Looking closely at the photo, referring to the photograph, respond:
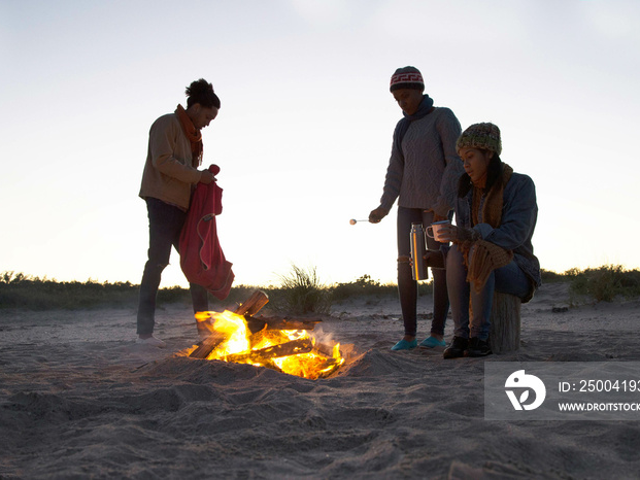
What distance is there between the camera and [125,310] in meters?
10.2

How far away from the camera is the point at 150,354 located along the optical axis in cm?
399

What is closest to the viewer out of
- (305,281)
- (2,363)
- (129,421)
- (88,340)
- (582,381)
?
(129,421)

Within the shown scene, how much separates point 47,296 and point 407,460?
33.9 ft

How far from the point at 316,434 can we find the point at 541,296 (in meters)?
8.60

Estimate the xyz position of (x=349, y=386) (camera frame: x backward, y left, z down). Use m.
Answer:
(-2.65, -0.15, 0.72)

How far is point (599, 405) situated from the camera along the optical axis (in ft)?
7.08

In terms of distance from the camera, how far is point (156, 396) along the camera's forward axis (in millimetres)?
2408

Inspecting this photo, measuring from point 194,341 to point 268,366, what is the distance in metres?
1.90

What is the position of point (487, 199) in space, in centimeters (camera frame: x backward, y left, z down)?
(-342, -106, -26)

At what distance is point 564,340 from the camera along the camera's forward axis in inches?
165

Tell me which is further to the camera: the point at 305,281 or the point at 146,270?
the point at 305,281

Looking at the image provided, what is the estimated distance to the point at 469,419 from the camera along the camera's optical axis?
6.31 ft

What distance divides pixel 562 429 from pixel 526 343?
7.42 ft

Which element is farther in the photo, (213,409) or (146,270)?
(146,270)

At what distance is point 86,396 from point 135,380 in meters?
0.41

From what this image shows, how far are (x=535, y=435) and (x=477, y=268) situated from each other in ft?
5.06

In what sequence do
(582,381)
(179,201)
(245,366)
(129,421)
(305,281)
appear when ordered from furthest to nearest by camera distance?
1. (305,281)
2. (179,201)
3. (245,366)
4. (582,381)
5. (129,421)

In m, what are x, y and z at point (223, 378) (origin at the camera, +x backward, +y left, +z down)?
(-2.84, 0.50, 0.72)

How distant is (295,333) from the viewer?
3618 mm

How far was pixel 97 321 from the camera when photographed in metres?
8.51

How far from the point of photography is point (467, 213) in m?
3.59

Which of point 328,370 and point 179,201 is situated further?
point 179,201
